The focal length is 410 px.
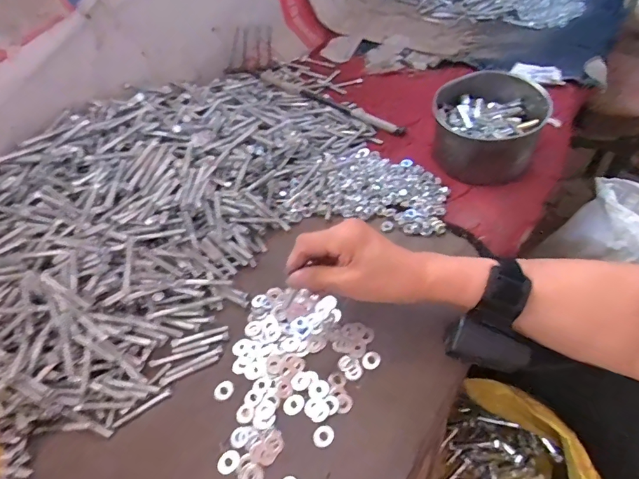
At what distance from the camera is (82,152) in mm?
496

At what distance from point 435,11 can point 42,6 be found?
0.708 m

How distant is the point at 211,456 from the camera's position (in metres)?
0.365

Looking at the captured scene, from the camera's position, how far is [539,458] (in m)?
0.437

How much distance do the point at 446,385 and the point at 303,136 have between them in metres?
0.370

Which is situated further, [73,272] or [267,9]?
[267,9]

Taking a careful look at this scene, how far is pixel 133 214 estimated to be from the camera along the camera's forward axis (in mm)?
466

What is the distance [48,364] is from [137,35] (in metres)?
0.445

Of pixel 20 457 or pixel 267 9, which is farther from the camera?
pixel 267 9

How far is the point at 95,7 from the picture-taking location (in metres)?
0.527

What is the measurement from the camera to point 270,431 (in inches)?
14.51

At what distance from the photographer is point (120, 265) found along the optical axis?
45.3 centimetres

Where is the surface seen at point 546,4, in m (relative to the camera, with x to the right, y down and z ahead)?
(0.463, -0.478, 0.796)

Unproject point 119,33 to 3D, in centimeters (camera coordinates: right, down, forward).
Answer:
(-26.8, -27.8, 57.1)

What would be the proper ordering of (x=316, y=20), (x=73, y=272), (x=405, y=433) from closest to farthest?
(x=405, y=433), (x=73, y=272), (x=316, y=20)

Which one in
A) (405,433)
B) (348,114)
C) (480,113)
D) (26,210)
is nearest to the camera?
(405,433)

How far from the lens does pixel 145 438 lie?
0.382 m

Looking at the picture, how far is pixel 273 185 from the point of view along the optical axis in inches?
20.20

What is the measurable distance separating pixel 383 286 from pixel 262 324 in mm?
154

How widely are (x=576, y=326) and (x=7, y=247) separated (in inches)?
22.02

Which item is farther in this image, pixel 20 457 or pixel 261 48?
pixel 261 48

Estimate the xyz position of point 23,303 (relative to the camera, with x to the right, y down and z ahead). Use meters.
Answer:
(-0.285, 0.063, 0.417)

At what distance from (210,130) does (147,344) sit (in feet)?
0.899
